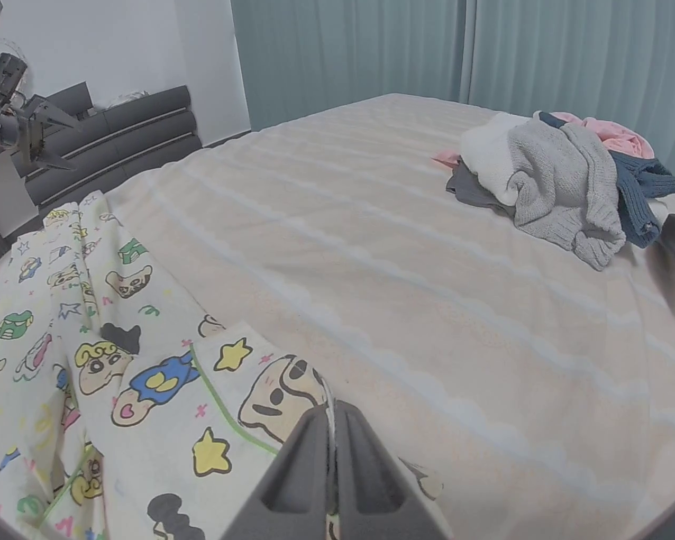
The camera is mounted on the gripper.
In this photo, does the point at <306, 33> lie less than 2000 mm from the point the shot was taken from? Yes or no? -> yes
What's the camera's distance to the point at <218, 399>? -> 123 mm
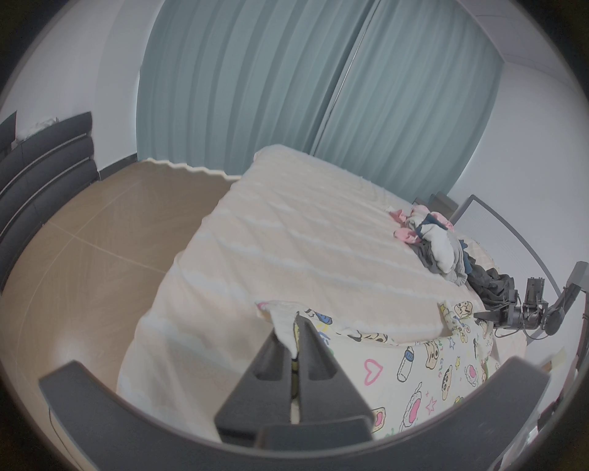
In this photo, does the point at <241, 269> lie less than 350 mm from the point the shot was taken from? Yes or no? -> yes
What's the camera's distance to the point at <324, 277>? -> 239 mm
